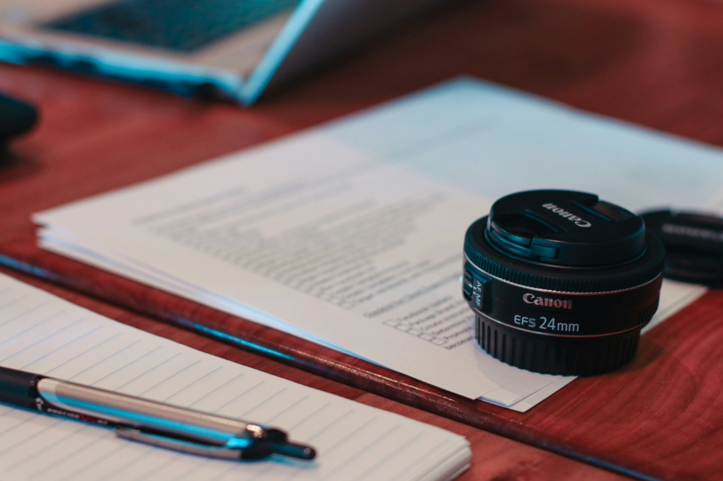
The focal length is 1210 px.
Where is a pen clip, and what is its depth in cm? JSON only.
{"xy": [179, 443], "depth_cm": 36.3}
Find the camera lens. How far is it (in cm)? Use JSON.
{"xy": [561, 281], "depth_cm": 38.1}
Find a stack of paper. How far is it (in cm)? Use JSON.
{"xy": [378, 221], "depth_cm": 51.9}
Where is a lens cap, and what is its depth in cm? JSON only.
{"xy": [564, 229], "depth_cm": 38.9}
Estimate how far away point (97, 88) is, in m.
0.704
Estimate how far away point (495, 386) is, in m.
0.398
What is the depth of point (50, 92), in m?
0.697
